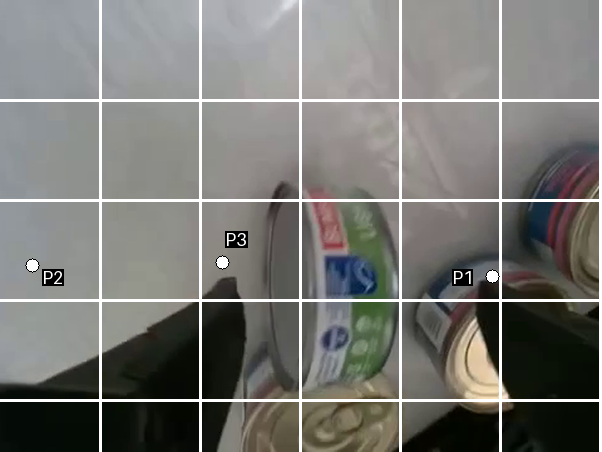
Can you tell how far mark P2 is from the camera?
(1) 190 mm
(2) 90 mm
1
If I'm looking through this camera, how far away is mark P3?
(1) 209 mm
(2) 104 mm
1
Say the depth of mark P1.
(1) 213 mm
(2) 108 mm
1
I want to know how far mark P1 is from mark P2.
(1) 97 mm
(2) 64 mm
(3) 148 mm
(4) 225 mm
4
